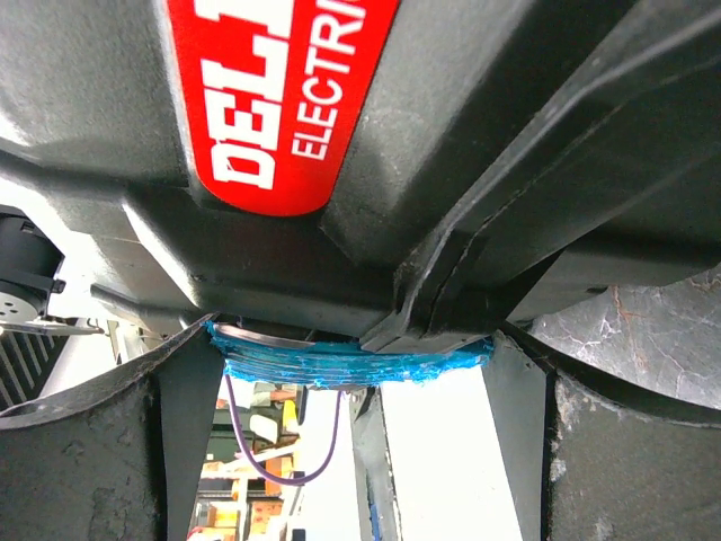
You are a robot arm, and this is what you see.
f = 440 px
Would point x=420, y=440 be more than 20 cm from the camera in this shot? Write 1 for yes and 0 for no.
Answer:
1
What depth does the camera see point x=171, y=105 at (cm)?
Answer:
7.1 cm.
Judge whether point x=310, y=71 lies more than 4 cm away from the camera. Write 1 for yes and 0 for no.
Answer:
1
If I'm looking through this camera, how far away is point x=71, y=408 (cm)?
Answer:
7.5 cm.
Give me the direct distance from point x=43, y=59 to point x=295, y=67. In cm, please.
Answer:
4.0 cm.
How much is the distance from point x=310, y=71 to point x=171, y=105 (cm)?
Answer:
2.5 cm.
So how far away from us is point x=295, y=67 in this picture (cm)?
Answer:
6.2 cm.
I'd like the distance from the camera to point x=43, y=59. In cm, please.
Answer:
6.7 cm.
